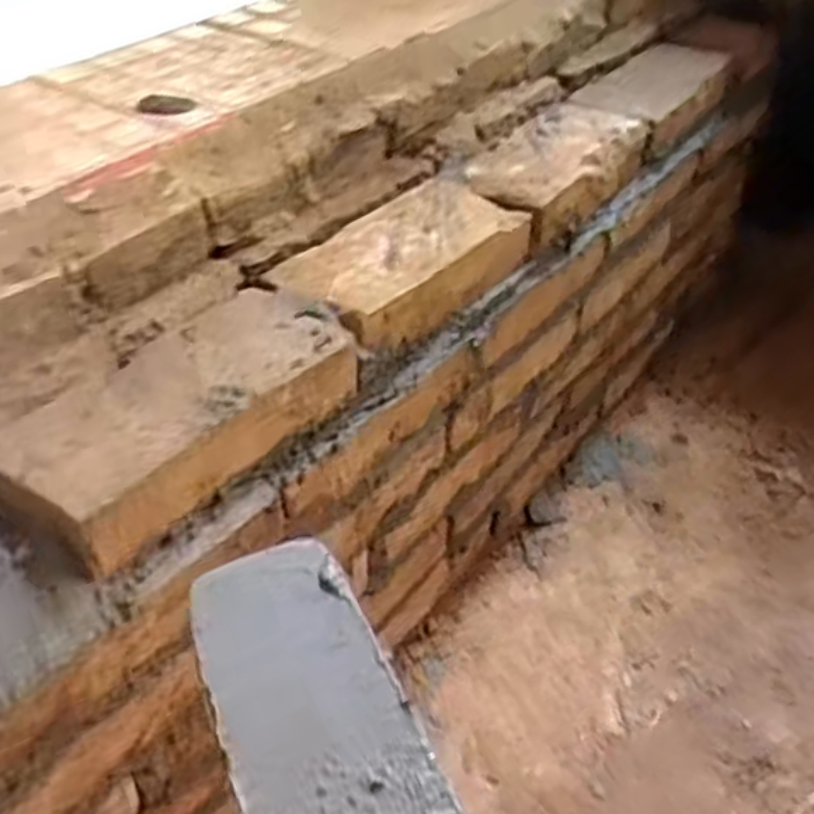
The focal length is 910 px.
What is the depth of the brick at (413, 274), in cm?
75.9
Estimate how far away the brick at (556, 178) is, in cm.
90.8
